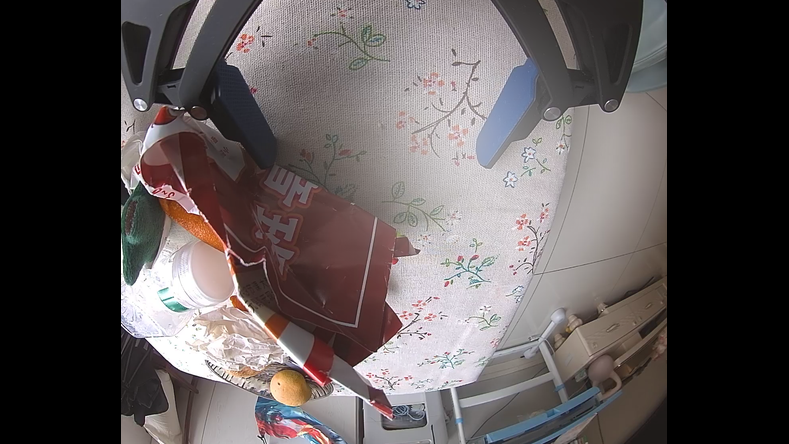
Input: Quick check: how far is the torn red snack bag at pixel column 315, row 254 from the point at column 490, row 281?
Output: ~0.129 m
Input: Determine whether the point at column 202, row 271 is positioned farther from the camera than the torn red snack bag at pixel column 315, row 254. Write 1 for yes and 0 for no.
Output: 1
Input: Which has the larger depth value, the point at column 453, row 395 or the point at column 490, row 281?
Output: The point at column 453, row 395, it's more distant.
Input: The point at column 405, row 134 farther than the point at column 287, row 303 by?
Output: The point at column 405, row 134 is 0.045 m farther back.
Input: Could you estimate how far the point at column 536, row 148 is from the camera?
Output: Roughly 0.116 m.
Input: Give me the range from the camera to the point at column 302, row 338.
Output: About 0.060 m from the camera.
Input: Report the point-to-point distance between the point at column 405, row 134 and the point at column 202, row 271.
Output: 0.132 m or so.
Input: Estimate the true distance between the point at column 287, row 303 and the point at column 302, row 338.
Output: My estimate is 0.012 m.
